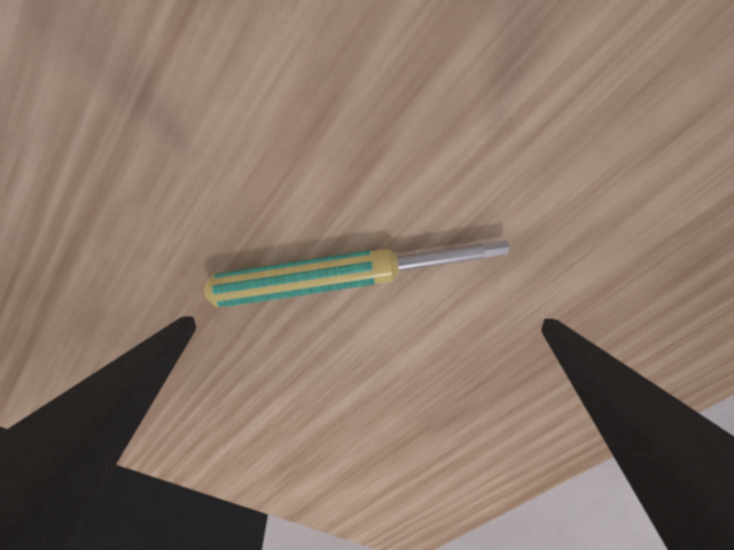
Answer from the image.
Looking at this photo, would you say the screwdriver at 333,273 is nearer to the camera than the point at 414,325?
Yep.
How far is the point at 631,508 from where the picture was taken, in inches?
74.0 inches.
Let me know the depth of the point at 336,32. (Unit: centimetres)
10.9 centimetres.
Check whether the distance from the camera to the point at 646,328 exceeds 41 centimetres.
Nope.
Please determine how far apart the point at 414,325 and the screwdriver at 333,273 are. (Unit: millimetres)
55 millimetres.
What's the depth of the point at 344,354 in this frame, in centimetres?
17.9 centimetres.
